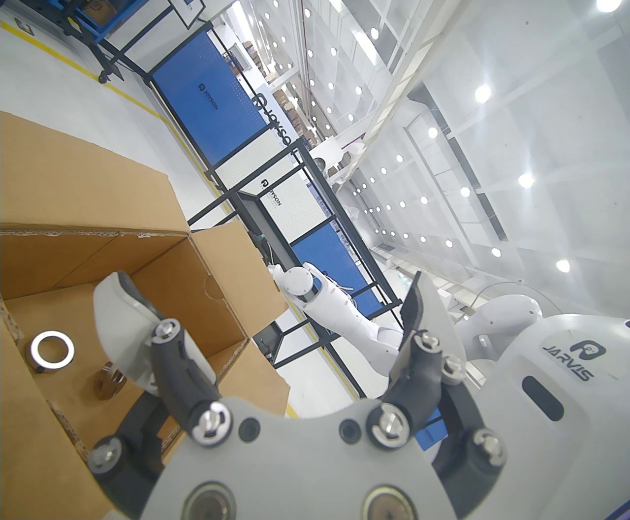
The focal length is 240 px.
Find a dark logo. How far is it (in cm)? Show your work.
Pixel: (204, 92)
Opposite edges: (199, 84), (215, 110)
Apparent span = sqrt((215 - 199)^2 + (110 - 84)^2) = 31 px
Actual span: about 38.3 cm
Distance = focal length * actual span / apparent span = 240 * 38.3 / 31 = 296.5 cm
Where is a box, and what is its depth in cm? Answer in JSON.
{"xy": [81, 211], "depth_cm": 24.1}
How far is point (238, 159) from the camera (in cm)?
299.9
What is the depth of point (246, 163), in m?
3.000
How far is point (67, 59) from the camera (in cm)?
157.7
